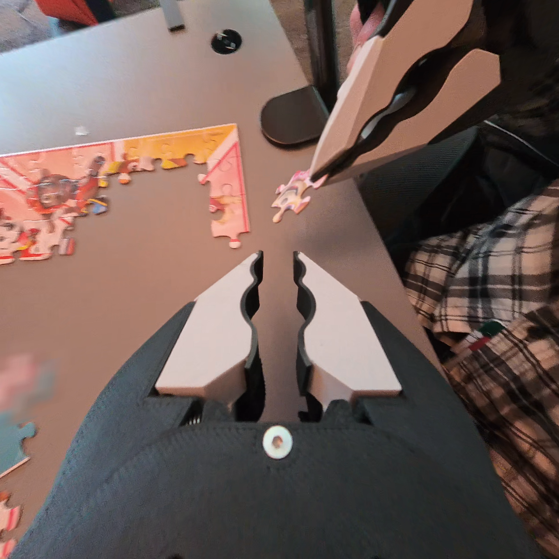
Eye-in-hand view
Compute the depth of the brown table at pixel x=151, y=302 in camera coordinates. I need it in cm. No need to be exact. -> about 21 cm
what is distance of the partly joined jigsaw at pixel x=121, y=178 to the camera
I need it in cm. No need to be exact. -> about 23 cm
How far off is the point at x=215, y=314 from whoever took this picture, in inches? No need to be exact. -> about 3 in
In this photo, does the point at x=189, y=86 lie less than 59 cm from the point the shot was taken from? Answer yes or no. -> yes
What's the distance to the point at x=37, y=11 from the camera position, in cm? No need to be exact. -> about 125 cm
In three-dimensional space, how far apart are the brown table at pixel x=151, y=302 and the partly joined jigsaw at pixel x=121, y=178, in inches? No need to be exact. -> about 5 in
